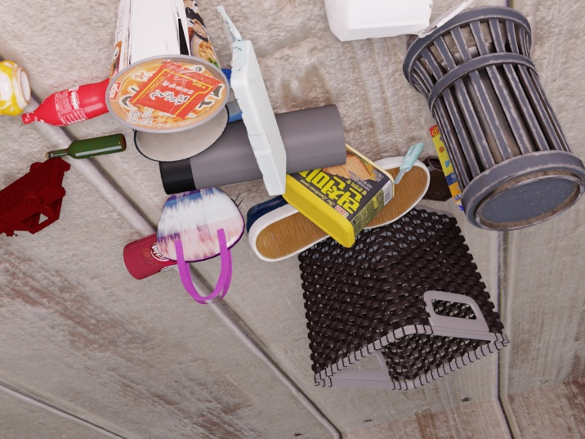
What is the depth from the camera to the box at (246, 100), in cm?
84.7
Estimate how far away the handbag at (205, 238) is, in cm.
111.8
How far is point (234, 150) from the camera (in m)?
0.956
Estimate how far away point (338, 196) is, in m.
1.006
